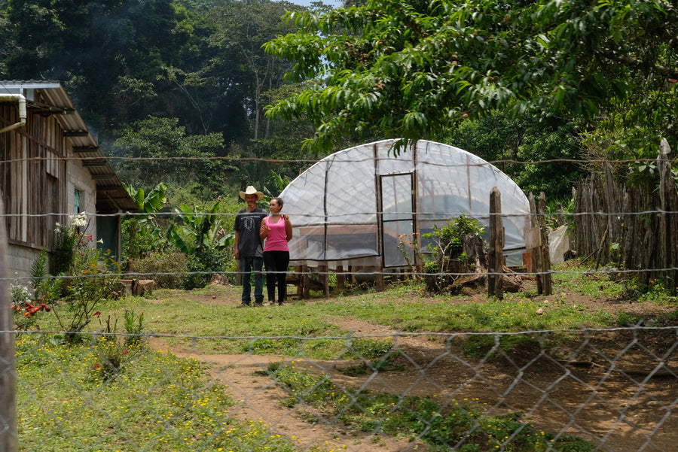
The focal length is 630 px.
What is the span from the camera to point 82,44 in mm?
35281

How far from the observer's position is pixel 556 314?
7.64 m

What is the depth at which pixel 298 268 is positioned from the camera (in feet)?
40.9

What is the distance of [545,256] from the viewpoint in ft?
30.8

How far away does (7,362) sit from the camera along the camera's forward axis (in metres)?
2.35

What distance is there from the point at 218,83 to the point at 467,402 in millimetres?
38690

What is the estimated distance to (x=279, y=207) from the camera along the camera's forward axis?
9562 millimetres

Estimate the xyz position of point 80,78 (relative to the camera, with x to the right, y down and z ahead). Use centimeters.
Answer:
(-1450, -830, 3525)

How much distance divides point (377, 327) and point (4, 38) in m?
34.6

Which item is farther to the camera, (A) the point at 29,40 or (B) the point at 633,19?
(A) the point at 29,40

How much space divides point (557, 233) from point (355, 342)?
10769mm

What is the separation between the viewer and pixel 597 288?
9492 millimetres

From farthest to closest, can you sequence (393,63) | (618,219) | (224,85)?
1. (224,85)
2. (618,219)
3. (393,63)

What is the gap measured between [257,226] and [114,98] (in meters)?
30.5

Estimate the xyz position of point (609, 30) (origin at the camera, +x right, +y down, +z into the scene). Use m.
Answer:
(1.91, -1.38, 4.43)

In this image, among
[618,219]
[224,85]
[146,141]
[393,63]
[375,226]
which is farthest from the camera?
[224,85]

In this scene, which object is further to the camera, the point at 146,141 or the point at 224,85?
the point at 224,85

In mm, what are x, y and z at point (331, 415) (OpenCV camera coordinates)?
(-58, 1388, 4586)

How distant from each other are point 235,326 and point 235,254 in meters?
2.62

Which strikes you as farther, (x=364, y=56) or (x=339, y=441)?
(x=364, y=56)

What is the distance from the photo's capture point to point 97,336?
621 centimetres

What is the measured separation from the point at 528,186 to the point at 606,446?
58.2 ft

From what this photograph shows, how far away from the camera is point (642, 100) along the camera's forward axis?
7105 mm
